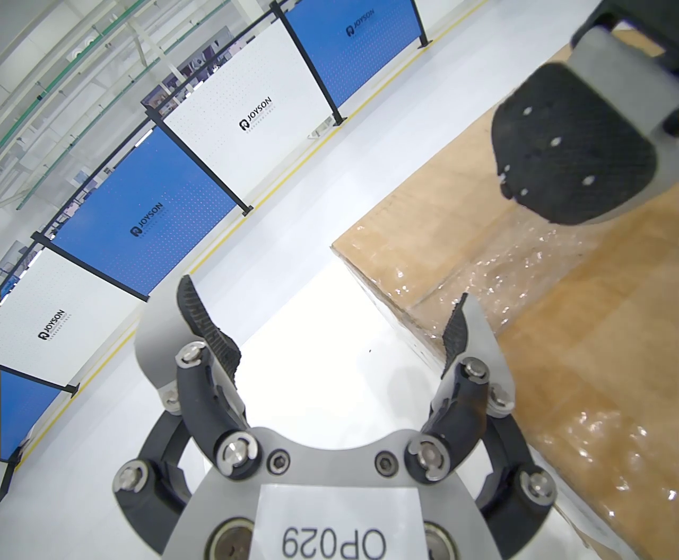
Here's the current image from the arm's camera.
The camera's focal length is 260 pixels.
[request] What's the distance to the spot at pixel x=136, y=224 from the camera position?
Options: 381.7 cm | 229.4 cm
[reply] 229.4 cm
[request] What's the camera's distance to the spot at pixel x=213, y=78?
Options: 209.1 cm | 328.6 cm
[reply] 209.1 cm
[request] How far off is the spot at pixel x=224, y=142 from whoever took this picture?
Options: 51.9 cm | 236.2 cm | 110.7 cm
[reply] 236.2 cm
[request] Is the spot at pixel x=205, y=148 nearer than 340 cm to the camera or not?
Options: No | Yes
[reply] Yes
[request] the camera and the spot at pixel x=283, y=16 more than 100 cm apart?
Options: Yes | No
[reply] Yes
